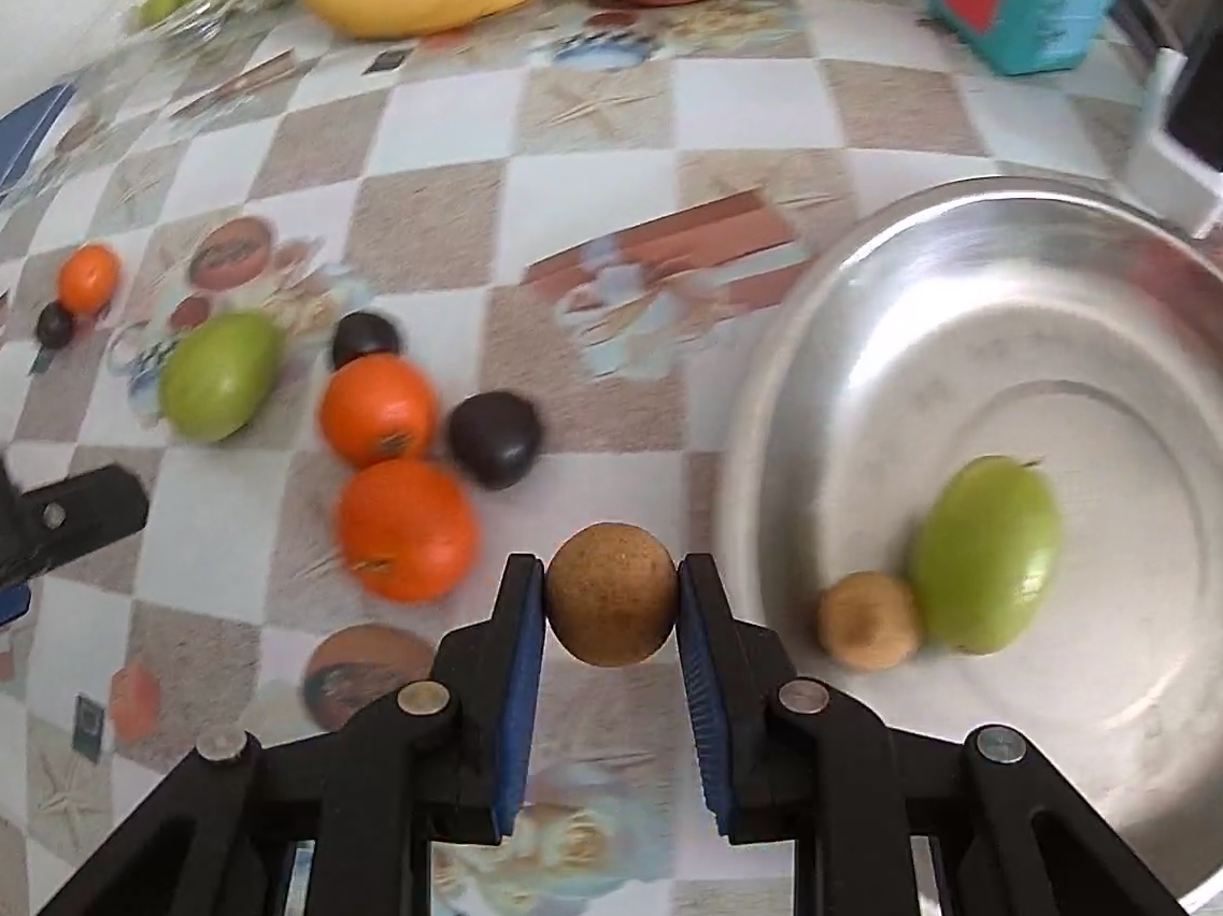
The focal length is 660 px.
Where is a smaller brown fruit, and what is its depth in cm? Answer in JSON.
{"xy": [608, 580], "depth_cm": 11.1}
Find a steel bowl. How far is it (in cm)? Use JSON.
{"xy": [1021, 318], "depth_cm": 19.4}
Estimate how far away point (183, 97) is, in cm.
33.8
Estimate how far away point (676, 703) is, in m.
0.163
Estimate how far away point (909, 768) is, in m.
0.067
